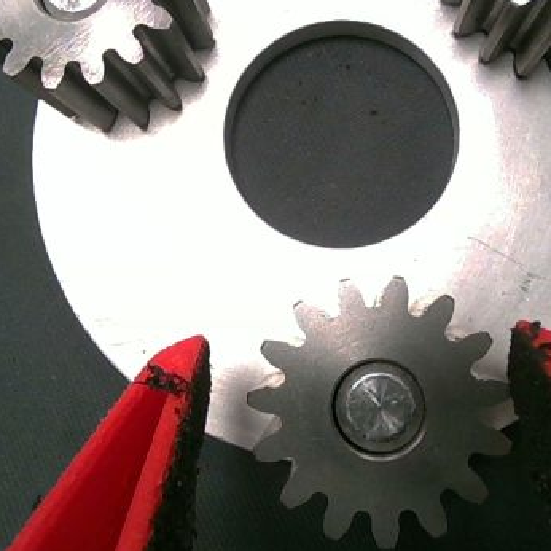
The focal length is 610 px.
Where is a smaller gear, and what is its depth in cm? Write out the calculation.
Position in the image: (379, 400)
Opposite edges: (375, 305), (383, 547)
Size in pixels = √((383 - 375)² + (547 - 305)²) = 242 px
True size ≈ 3.6 cm
Depth = focal length × true size / size in pixels = 610 × 3.6 / 242 = 9.1 cm
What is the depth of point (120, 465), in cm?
7.0
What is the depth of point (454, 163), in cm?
13.0
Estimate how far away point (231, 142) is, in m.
0.135
